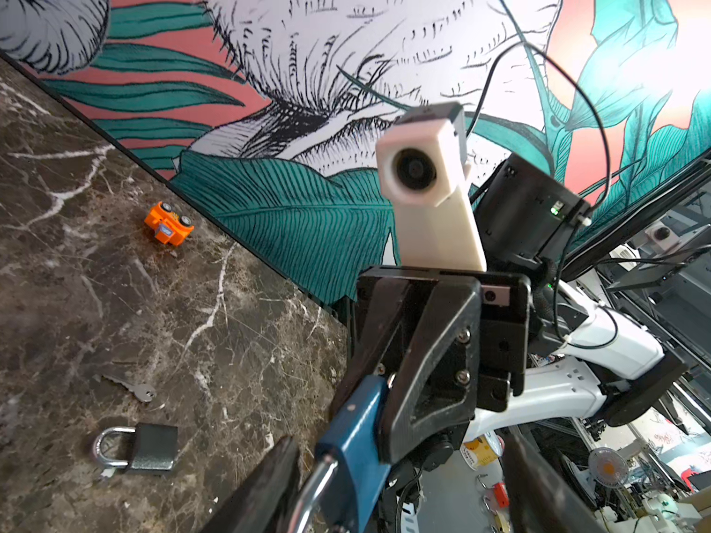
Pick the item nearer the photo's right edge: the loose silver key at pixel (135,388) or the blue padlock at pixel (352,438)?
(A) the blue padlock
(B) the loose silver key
(A) the blue padlock
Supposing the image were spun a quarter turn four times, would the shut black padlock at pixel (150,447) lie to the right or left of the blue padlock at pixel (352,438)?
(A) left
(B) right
(A) left
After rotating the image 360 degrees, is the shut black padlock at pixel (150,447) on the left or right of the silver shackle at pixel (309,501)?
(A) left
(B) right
(A) left
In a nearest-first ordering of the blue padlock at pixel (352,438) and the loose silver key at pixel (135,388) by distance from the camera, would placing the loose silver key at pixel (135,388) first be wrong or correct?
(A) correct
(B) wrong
(B) wrong
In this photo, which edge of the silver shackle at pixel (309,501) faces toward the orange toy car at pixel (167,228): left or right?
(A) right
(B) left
(B) left
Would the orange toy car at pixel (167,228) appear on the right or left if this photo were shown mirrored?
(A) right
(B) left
(A) right
